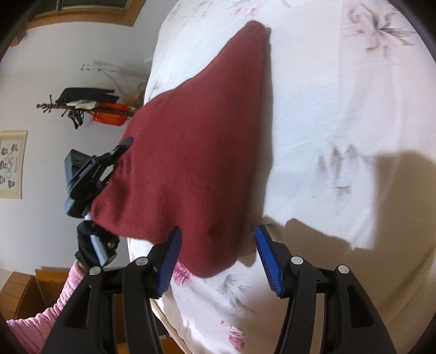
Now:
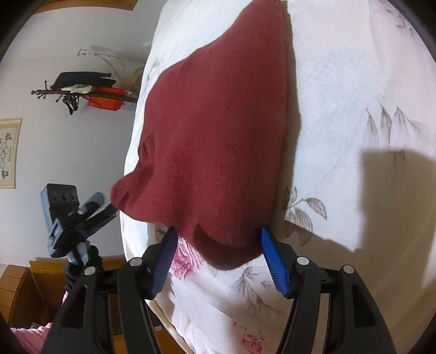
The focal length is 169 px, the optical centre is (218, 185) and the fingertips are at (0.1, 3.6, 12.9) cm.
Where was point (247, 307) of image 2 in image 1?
[230, 307]
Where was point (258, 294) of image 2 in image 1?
[237, 296]
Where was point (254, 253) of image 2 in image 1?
[230, 262]
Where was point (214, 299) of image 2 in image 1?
[205, 301]
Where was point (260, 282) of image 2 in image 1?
[237, 287]
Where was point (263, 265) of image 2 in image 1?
[239, 272]
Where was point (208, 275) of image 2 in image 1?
[200, 281]
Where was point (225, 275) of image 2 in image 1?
[212, 280]
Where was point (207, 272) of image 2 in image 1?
[199, 279]
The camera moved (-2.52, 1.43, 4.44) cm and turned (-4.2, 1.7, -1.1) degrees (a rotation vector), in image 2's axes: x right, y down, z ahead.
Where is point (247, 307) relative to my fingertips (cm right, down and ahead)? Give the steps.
Same point in image 1: (230, 307)
Lens distortion: too large to triangulate
Depth by eye ≈ 15.0 cm
Right of the camera ≈ 3.3 cm
Down from the camera ≈ 13.5 cm
From the fingertips = (right, down, depth) - fingertips = (3.3, 13.5, 15.0) - (0.1, 3.6, 12.9) = (3.2, 9.9, 2.1) cm
If I closed now, would that point be between the fingertips? no
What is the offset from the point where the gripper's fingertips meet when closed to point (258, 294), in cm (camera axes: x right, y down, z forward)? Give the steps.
Same point in image 1: (237, 296)
Lens distortion: too large to triangulate
Depth by eye ≈ 14.2 cm
Right of the camera ≈ 4.1 cm
Down from the camera ≈ 11.1 cm
From the fingertips = (right, down, depth) - fingertips = (4.1, 11.1, 14.2) - (0.1, 3.6, 12.9) = (4.0, 7.5, 1.3) cm
If I closed now, would that point be between the fingertips? no
